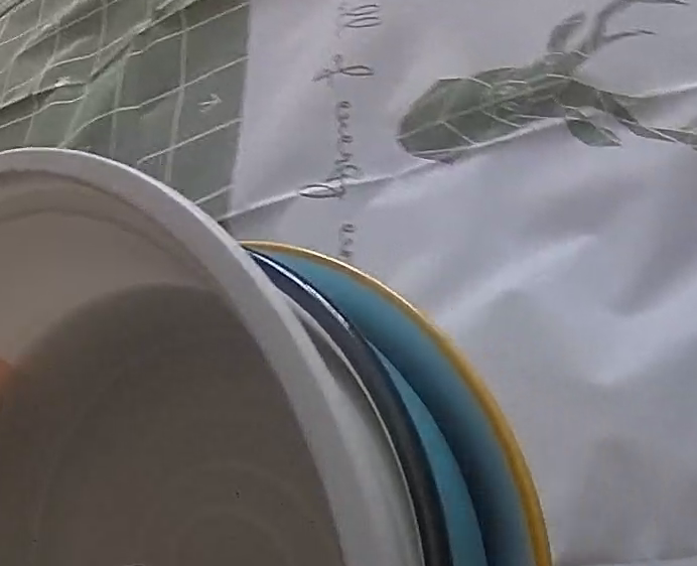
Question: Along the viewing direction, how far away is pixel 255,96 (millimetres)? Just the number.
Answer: 418

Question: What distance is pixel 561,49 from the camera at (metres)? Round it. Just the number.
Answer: 0.33

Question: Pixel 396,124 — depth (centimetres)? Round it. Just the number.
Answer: 36

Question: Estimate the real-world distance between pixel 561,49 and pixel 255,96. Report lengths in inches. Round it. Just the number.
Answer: 7

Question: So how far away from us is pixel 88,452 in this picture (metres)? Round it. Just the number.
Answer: 0.15

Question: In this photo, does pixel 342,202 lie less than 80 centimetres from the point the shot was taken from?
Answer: Yes

